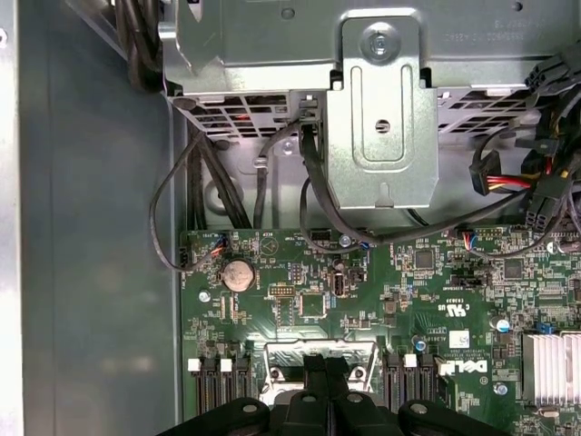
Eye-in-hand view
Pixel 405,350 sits 9.3 inches from the camera.
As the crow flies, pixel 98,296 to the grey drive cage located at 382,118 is 5.7 inches.
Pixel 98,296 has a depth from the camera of 5.9 inches.
